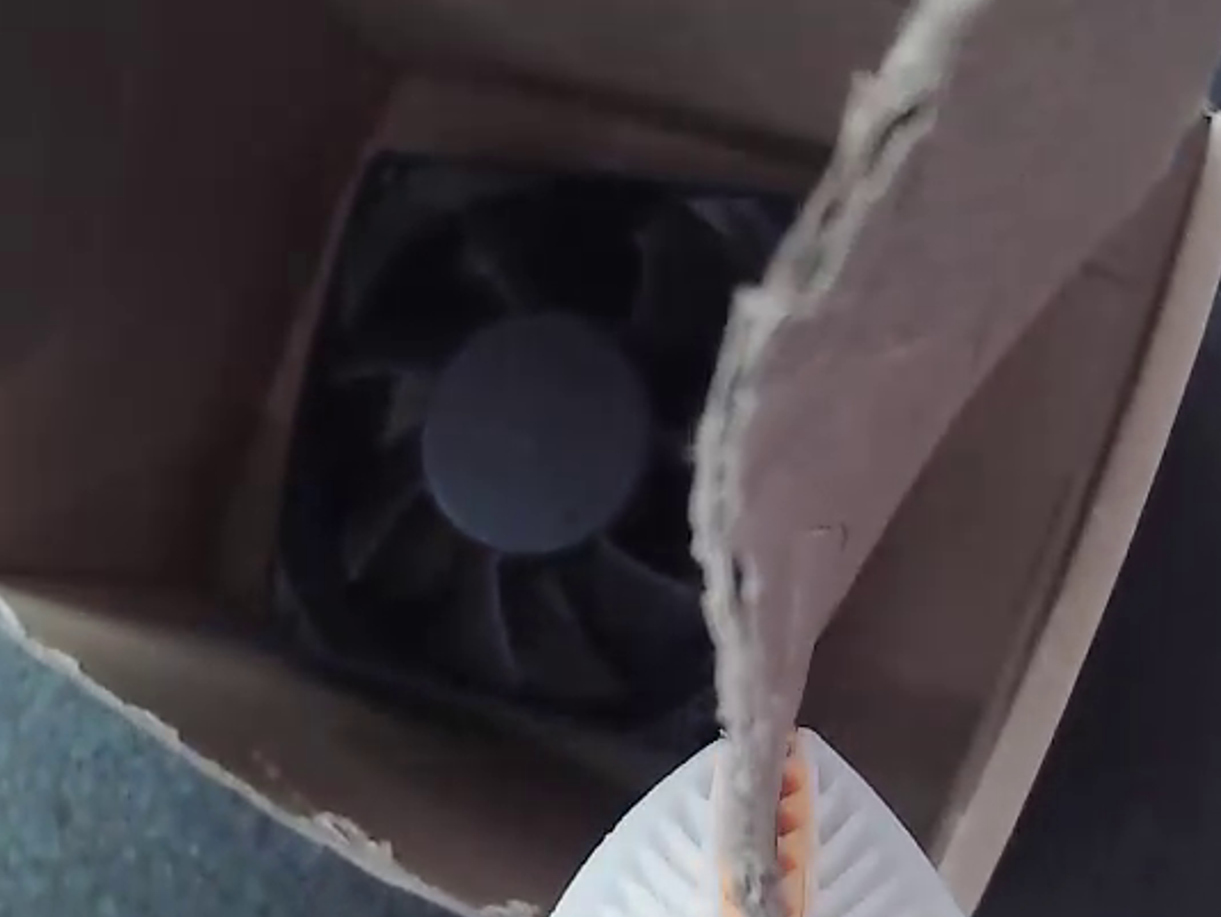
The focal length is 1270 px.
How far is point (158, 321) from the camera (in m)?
0.209
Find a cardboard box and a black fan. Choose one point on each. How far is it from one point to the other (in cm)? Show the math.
Cardboard box: at (988, 533), depth ≈ 22.3 cm
Black fan: at (485, 538), depth ≈ 21.0 cm
Gap across the image ≈ 8.7 cm
Depth gap = 22.3 - 21.0 = 1.3 cm
Distance = √(gap across the image² + depth gap²) = √(8.7² + 1.3²) = 8.8 cm
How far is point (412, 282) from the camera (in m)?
0.219
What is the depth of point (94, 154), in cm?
17.4
